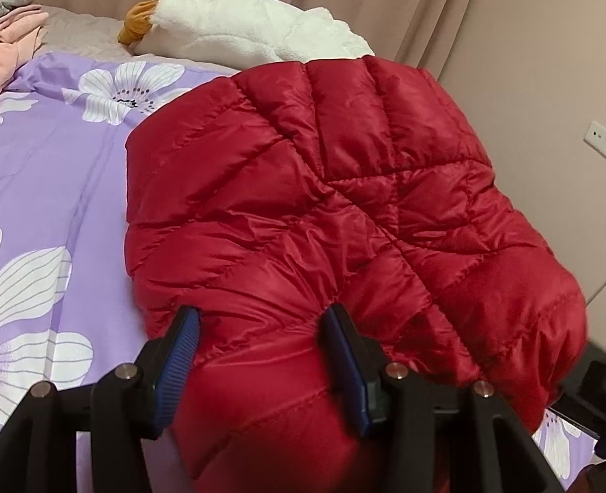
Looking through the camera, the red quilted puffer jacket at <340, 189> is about 5.2 inches away.
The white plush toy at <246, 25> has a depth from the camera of 18.6 inches.
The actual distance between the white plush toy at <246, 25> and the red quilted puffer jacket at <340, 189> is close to 21.3 inches.
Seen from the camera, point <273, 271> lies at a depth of 4.7 inches.
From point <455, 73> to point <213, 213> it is 65.4 inches.
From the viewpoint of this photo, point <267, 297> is 4.5 inches away.
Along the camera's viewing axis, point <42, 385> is 2.1 inches out.
